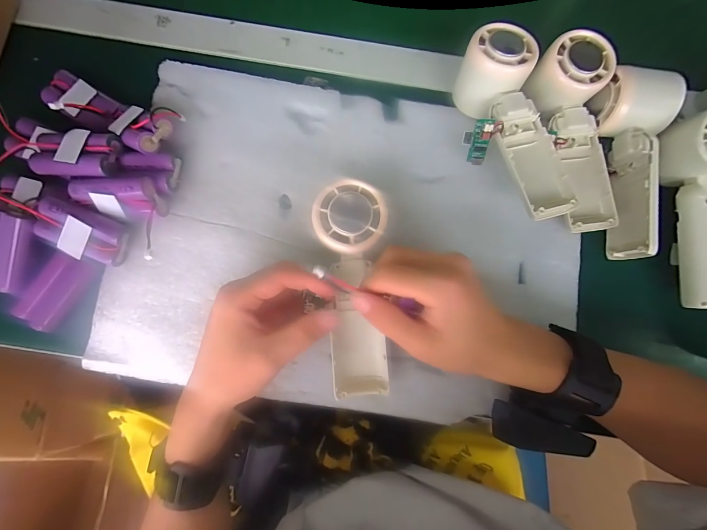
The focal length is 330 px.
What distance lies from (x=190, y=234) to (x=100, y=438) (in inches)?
20.94

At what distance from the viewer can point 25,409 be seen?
0.448 m

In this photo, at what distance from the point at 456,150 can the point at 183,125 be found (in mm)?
248

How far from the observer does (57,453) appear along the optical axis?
1.596 ft

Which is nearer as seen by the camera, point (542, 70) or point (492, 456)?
point (542, 70)

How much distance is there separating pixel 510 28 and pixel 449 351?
0.879ft

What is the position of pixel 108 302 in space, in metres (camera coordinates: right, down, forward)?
(-0.207, 0.032, 0.277)

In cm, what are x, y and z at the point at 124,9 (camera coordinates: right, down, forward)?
(-22.8, -25.5, 32.6)

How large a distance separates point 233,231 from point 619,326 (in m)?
0.422

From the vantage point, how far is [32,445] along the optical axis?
45.2 centimetres

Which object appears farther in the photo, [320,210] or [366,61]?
[366,61]

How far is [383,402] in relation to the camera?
0.881 ft

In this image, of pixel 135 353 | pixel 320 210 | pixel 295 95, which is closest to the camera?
pixel 320 210

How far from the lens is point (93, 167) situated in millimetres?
257

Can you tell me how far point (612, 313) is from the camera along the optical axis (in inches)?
14.73

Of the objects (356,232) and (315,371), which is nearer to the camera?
(356,232)

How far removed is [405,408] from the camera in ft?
0.882

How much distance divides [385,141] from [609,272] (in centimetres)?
30.0

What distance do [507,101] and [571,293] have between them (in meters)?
0.171

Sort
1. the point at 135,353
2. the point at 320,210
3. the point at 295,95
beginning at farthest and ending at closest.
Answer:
the point at 295,95, the point at 135,353, the point at 320,210

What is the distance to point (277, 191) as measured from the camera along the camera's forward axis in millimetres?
298

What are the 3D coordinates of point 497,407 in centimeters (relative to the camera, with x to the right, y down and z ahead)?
(11.4, 11.3, 25.9)

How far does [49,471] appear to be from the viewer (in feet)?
2.320
